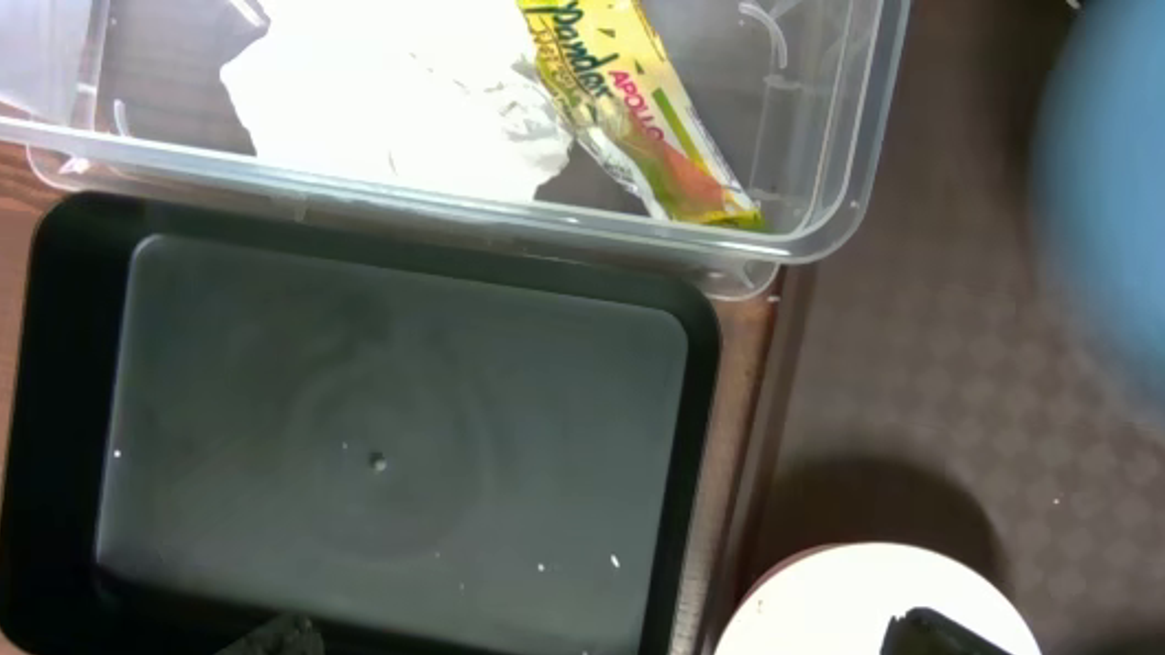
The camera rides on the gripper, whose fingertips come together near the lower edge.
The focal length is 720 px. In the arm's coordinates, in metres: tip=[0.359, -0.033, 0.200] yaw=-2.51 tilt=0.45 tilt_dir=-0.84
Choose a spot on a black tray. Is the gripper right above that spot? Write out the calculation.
Black tray: pixel (361, 431)
Going straight down, the gripper lands at: (620, 472)
Offset right in the image ≈ -0.113 m
Offset up in the image ≈ 0.016 m
Image right, in the arm's axes = (cos(yaw), sin(yaw)) = (cos(-2.51), sin(-2.51)) = (-0.807, -0.590)
Image up, in the arm's axes = (-sin(yaw), cos(yaw)) = (0.590, -0.807)
Move = offset right × image right + offset up × image up = -0.113 × (-0.807, -0.590) + 0.016 × (0.590, -0.807) = (0.101, 0.054) m
New position = tip + move = (0.359, -0.033) + (0.101, 0.054) = (0.460, 0.021) m
Length of the move = √(0.101² + 0.054²) = 0.115 m
Lined up (within 0.02 m)? 0.115 ≥ 0.02, so no
